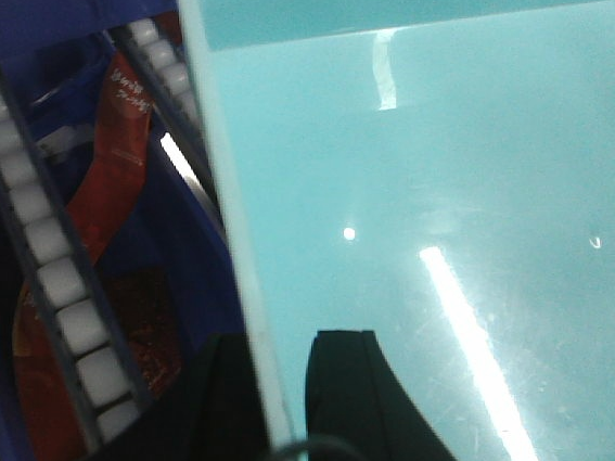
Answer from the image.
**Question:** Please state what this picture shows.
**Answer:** The picture shows a close view of a glossy turquoise object with a raised rim, with dark gripper fingers at the bottom and rows of whitish rollers on the left.

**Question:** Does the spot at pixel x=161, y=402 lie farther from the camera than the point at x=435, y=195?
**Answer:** No

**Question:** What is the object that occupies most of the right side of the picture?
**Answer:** It is a smooth, glossy light-blue or turquoise surface with a raised rim along its left and top edges.

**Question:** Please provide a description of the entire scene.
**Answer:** A shiny turquoise surface with a raised edge fills the right side of the view and reflects several bright lights. To its left, rows of pale rollers run diagonally past dark blue areas and a reddish-brown strip. Blurry dark gripper fingers are visible at the bottom edge.

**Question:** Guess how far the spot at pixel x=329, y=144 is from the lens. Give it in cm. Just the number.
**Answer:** 21.8

